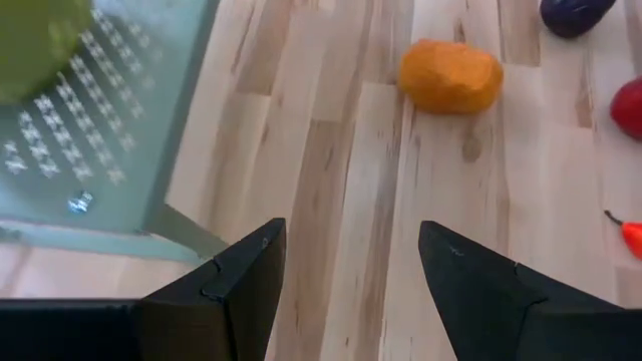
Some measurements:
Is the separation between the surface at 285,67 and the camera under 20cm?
No.

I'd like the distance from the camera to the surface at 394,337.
From the lens, the surface at 394,337 is about 25.5cm away.

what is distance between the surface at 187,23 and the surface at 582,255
Straight-line distance, the surface at 187,23 to the surface at 582,255: 33.7cm.

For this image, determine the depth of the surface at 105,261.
Looking through the camera, the surface at 105,261 is about 28.2cm away.

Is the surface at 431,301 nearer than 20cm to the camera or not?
No.

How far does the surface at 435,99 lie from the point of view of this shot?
Measured from the camera, the surface at 435,99 is 29.2cm away.

